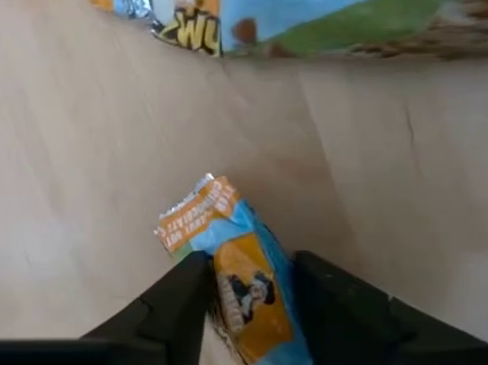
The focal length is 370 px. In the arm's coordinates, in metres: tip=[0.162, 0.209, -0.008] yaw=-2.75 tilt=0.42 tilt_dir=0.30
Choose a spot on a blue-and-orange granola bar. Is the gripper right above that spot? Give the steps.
Blue-and-orange granola bar: at (241, 279)
Spot straight below the gripper: (251, 264)
Error right in the image: about 0.004 m
Error up in the image: about 0.007 m, ignoring height (the point only appears below the landing spot because of the viewpoint)
Image right, in the arm's axes = (cos(yaw), sin(yaw)) = (cos(-2.75), sin(-2.75)) = (-0.924, -0.382)
Image up, in the arm's axes = (-sin(yaw), cos(yaw)) = (0.382, -0.924)
Move = error right * image right + error up * image up = 0.004 * (-0.924, -0.382) + 0.007 * (0.382, -0.924) = (-0.001, -0.008) m
Goal = tip + move = (0.162, 0.209) + (-0.001, -0.008) = (0.161, 0.201) m
Length of the move = sqrt((-0.001)^2 + (-0.008)^2) = 0.008 m
Lined up (within 0.02 m)? 0.008 < 0.02, so yes
